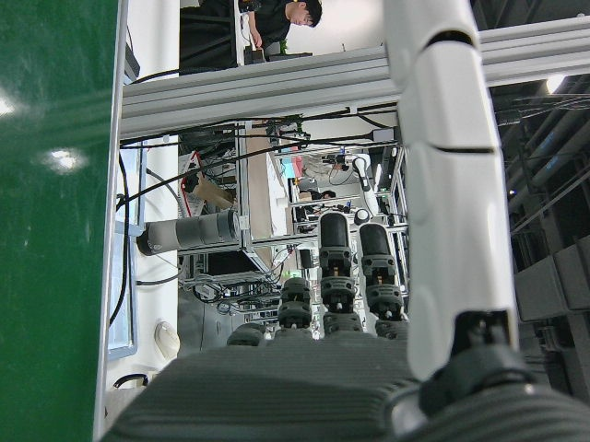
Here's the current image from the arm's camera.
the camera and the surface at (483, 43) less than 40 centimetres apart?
no
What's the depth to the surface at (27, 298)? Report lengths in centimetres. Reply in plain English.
The distance from the camera to the surface at (27, 298) is 23.2 centimetres.
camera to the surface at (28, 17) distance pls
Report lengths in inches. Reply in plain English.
In this image, the depth of the surface at (28, 17) is roughly 10.2 inches.
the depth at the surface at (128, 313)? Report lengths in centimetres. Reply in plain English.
From where the picture was taken, the surface at (128, 313) is about 85.8 centimetres away.
